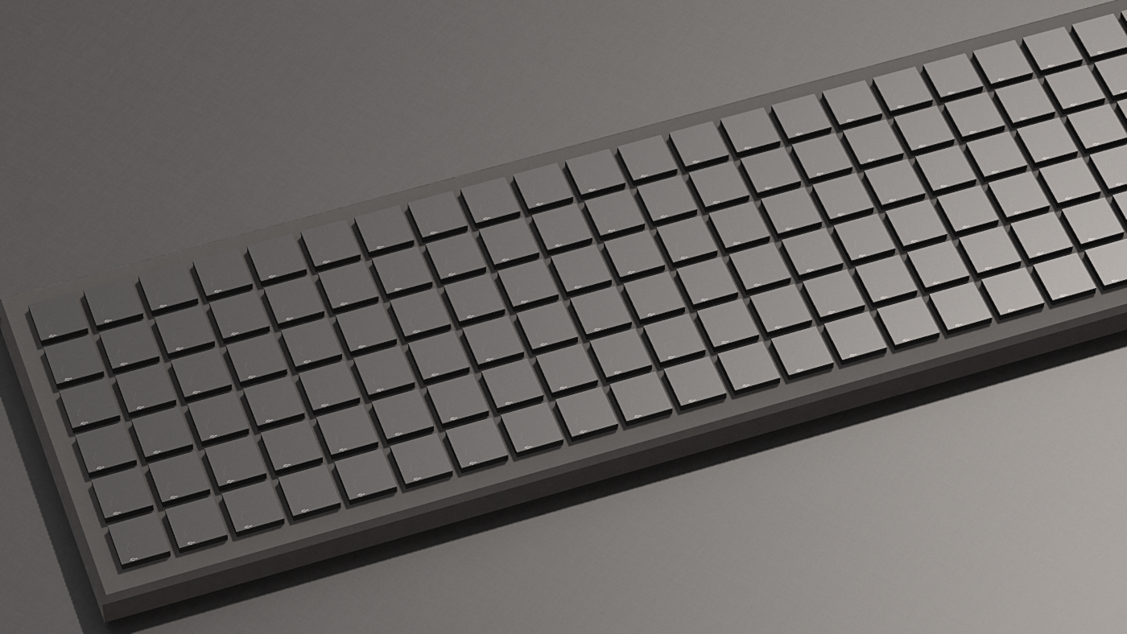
The spot at <14, 334> is at a depth of 4.5 ft.
Along the camera's viewing axis, the spot at <123, 295> is 4.6 ft out.
By my estimate, the keyboard at <581, 310> is 4.6 ft from the camera.
Looking through the camera, the spot at <774, 100> is about 4.8 ft away.
The spot at <282, 416> appears at a camera distance of 4.5 ft.
From the spot at <1079, 278> to the keyboard at <581, 310> it is 0.6 ft.
In this image, the depth of the spot at <149, 441> is roughly 4.4 ft.
